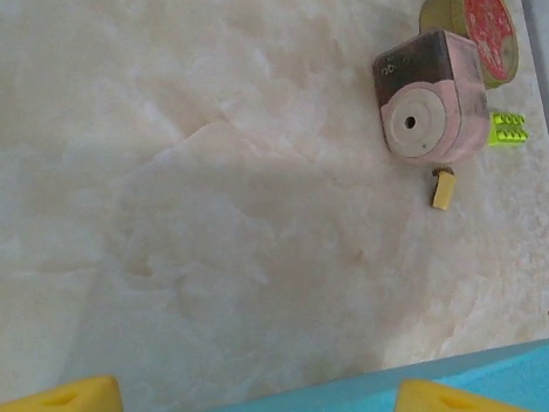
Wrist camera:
[request] Which is the closer of the two, point x=379, y=215 or point x=233, y=248? Answer in JSON.
[reply] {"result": "point x=233, y=248"}
[request] please estimate depth for point x=27, y=39
Use mm. Answer in JSON.
[reply] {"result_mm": 199}
[request] Between point x=542, y=108 and point x=279, y=261, which is at greater depth? Answer in JSON.
[reply] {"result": "point x=542, y=108"}
